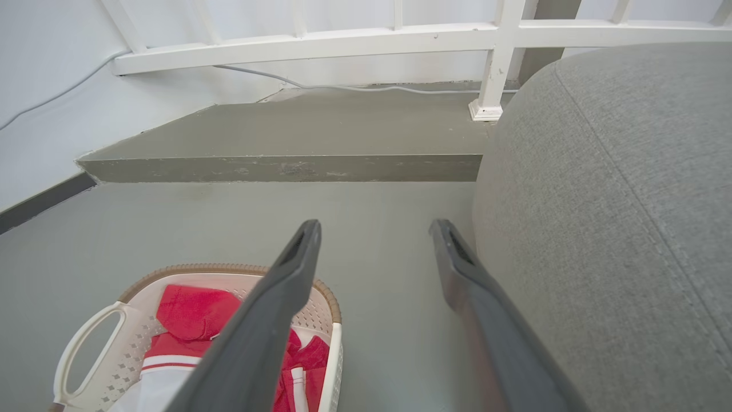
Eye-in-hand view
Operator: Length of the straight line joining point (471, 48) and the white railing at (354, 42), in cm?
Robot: approximately 22.8 centimeters
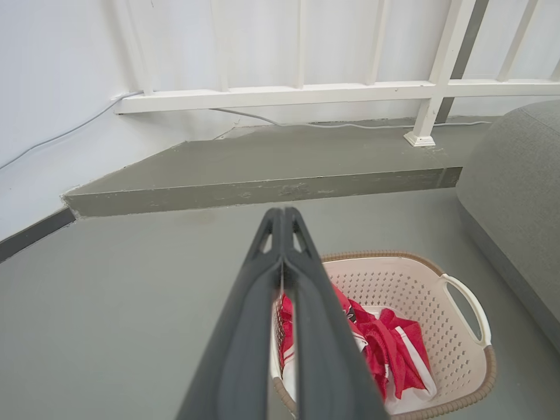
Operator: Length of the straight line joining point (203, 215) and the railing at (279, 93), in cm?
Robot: approximately 37.7 centimeters
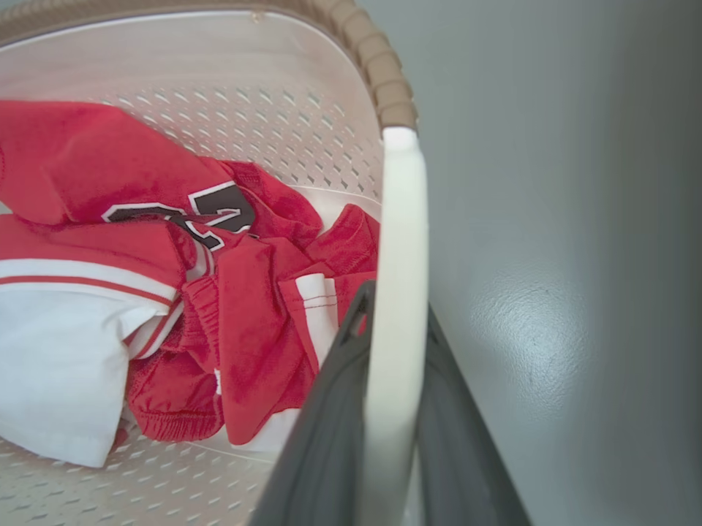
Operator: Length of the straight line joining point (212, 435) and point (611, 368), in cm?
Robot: approximately 26.4 centimeters
